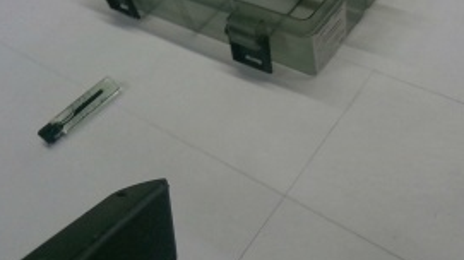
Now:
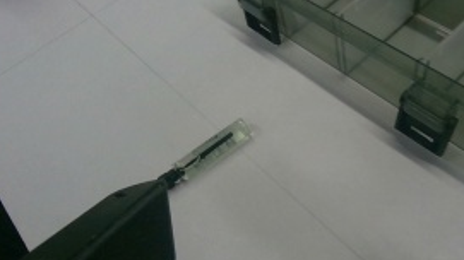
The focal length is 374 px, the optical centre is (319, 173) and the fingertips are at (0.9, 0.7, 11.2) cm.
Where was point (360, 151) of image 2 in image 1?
[210, 84]
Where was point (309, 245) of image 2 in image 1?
[173, 158]
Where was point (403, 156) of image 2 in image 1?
[244, 81]
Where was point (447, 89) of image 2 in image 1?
[251, 13]
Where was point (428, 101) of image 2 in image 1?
[242, 26]
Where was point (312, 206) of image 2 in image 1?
[174, 130]
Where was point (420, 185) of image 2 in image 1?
[258, 98]
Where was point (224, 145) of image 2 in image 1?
[97, 100]
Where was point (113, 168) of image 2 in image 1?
out of view
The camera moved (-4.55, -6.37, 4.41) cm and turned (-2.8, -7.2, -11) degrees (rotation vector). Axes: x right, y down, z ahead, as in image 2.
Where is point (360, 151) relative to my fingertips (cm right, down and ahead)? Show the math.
Same point in image 1: (210, 84)
Lens distortion: small
Without the rotation = (210, 84) rotated by (2.8, 7.2, 11) degrees = (278, 52)
Disparity in y = 52 - 151 = -99 px
Pixels from centre = 52 - 173 = -121 px
Depth = (focal length * move down - pixels from centre * move ahead) / disparity = (374 * (-6.37) - (-121) * 4.41) / (-99) = (-2382.38 - (-533.61)) / (-99) = -1848.77 / (-99) = 18.7 cm
Right of the camera = (x - centre x) * depth / focal length = (360 - 319) * 18.7 / 374 = 2.0 cm
Down from the camera = (y - centre y) * depth / focal length = (151 - 173) * 18.7 / 374 = -1.1 cm
Offset = (right, down, depth) - fingertips = (2.0, -1.1, 18.7) - (0.9, 0.7, 11.2) = (1.1, -1.8, 7.5) cm
Is that point where the fingertips would close? no
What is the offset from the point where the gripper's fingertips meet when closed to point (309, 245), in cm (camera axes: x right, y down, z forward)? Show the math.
Same point in image 1: (173, 158)
Lens distortion: small
Without the rotation = (173, 158) rotated by (2.8, 7.2, 11) degrees = (231, 118)
Disparity in y = 118 - 245 = -127 px
Pixels from centre = 118 - 173 = -55 px
Depth = (focal length * move down - pixels from centre * move ahead) / disparity = (374 * (-6.37) - (-55) * 4.41) / (-127) = (-2382.38 - (-242.55)) / (-127) = -2139.83 / (-127) = 16.8 cm
Right of the camera = (x - centre x) * depth / focal length = (309 - 319) * 16.8 / 374 = -0.4 cm
Down from the camera = (y - centre y) * depth / focal length = (245 - 173) * 16.8 / 374 = 3.2 cm
Offset = (right, down, depth) - fingertips = (-0.4, 3.2, 16.8) - (0.9, 0.7, 11.2) = (-1.3, 2.5, 5.6) cm
Is that point where the fingertips would close? no
